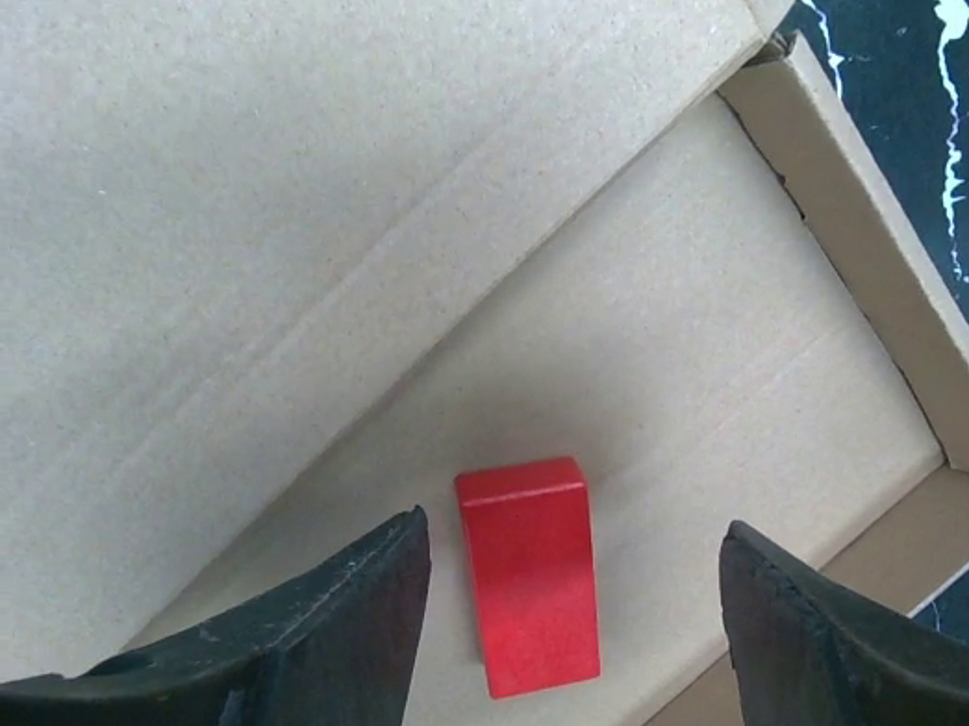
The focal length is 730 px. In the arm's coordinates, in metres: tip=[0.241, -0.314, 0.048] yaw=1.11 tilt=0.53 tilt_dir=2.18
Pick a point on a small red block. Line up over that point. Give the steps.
Small red block: at (525, 513)
Where the gripper would land: (555, 506)
Error right in the picture ≈ -0.007 m
Error up in the picture ≈ -0.001 m
Picture right, in the arm's axes = (cos(yaw), sin(yaw)) = (cos(1.11), sin(1.11)) = (0.445, 0.896)
Picture up, in the arm's axes = (-sin(yaw), cos(yaw)) = (-0.896, 0.445)
Move = error right × picture right + error up × picture up = -0.007 × (0.445, 0.896) + (-0.001) × (-0.896, 0.445) = (-0.002, -0.007) m
Target = tip + move = (0.241, -0.314) + (-0.002, -0.007) = (0.239, -0.321) m
Length of the move = √((-0.002)² + (-0.007)²) = 0.007 m
Lined up to begin with (within 0.02 m)? 0.007 < 0.02, so yes
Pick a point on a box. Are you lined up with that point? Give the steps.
Box: at (751, 360)
Where the gripper would land: (555, 506)
Error right in the picture ≈ 0.052 m
Error up in the picture ≈ 0.026 m
Picture right, in the arm's axes = (cos(yaw), sin(yaw)) = (cos(1.11), sin(1.11)) = (0.445, 0.896)
Picture up, in the arm's axes = (-sin(yaw), cos(yaw)) = (-0.896, 0.445)
Move = error right × picture right + error up × picture up = 0.052 × (0.445, 0.896) + 0.026 × (-0.896, 0.445) = (0.000, 0.058) m
Target = tip + move = (0.241, -0.314) + (0.000, 0.058) = (0.241, -0.256) m
Length of the move = √(0.000² + 0.058²) = 0.058 m
Lined up (within 0.02 m)? 0.058 ≥ 0.02, so no
